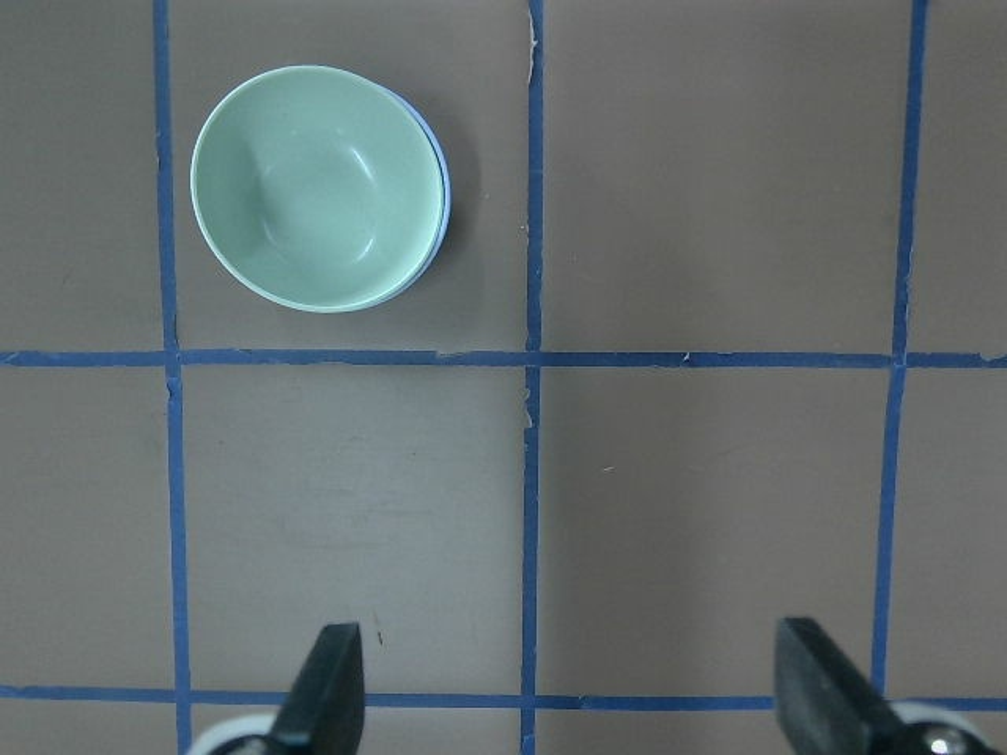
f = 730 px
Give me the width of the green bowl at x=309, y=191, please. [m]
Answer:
0.143m.
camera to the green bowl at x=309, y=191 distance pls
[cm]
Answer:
46.1cm.
